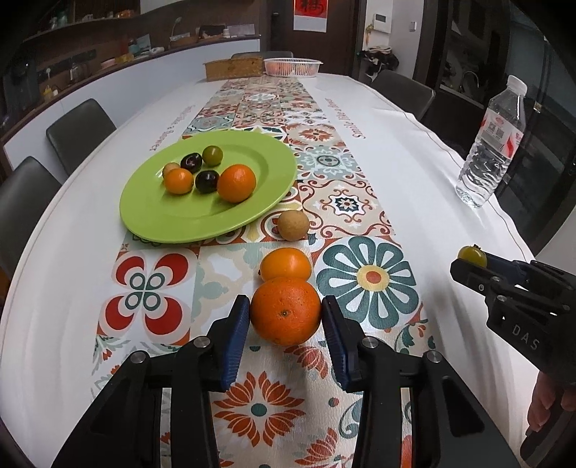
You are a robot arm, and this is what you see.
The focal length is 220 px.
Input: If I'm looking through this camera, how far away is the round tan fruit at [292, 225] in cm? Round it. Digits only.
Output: 18
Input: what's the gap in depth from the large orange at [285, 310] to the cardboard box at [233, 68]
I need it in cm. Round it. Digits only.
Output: 61
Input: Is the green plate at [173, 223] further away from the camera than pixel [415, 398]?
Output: Yes
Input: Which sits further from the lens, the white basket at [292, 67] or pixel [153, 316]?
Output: white basket at [292, 67]
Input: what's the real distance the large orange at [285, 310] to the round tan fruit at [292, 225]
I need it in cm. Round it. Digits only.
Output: 9
